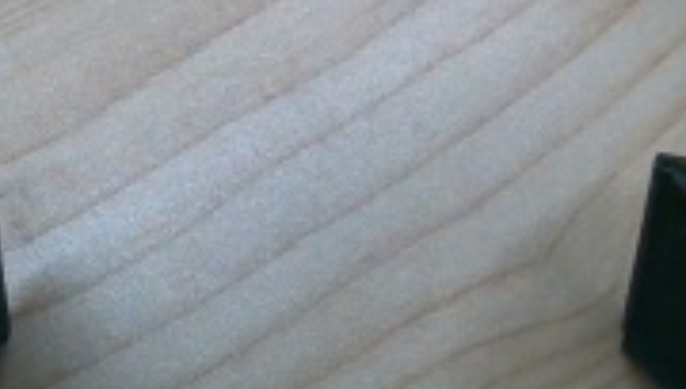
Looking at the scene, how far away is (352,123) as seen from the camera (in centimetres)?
11.5

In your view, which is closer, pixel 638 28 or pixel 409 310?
pixel 409 310

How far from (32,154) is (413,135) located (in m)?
0.051

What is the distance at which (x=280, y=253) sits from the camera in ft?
0.344

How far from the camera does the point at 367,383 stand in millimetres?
99

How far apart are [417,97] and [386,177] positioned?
0.045 feet

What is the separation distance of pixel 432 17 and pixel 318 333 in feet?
0.169

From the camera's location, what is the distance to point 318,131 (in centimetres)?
11.4

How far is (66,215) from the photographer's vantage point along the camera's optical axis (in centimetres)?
10.4

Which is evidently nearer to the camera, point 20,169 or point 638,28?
point 20,169

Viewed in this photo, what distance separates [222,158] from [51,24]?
0.034 meters

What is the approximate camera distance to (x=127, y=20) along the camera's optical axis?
119mm

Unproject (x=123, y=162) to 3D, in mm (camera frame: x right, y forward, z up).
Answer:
(-29, 109, 4)

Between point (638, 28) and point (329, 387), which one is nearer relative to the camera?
point (329, 387)

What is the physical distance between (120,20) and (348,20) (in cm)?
3.3

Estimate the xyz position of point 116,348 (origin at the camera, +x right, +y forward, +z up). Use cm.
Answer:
(-2.7, 9.7, -1.9)

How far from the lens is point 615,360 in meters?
0.103

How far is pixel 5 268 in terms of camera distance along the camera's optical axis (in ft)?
0.329

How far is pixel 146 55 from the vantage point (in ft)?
0.383

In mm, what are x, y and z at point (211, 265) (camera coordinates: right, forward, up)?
(-17, 103, -9)

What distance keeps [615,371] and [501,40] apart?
50 mm
